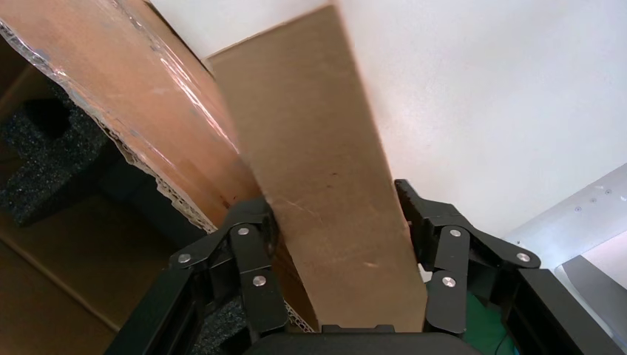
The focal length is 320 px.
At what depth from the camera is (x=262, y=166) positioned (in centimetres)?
12.9

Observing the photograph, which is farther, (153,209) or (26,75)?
(153,209)

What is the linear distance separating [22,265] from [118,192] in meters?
0.126

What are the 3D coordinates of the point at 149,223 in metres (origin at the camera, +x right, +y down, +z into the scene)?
(-0.238, 0.061, 0.462)

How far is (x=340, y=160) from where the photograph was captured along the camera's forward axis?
0.416 feet

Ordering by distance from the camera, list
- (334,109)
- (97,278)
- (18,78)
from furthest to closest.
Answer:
(97,278)
(18,78)
(334,109)

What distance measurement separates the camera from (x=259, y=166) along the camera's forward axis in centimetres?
12.9

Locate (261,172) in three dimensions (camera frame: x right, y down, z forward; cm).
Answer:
(-2.1, -0.4, 13.0)

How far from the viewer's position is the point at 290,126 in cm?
12.3

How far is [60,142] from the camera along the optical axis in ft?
1.004

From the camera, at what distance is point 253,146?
12.6cm

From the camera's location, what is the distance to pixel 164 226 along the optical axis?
46.1 cm

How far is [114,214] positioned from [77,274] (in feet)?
0.300

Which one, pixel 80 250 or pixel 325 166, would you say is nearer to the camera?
pixel 325 166

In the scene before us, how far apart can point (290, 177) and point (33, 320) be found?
14.57 inches

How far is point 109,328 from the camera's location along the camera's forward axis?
385 millimetres

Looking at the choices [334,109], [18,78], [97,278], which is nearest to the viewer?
[334,109]

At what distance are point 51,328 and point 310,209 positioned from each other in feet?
1.213

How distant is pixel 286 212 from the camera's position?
135 mm

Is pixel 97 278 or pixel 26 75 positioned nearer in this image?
pixel 26 75

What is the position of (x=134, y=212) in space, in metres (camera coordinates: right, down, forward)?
(-0.256, 0.044, 0.455)

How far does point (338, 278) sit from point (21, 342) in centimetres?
35.6

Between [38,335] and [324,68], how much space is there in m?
0.402
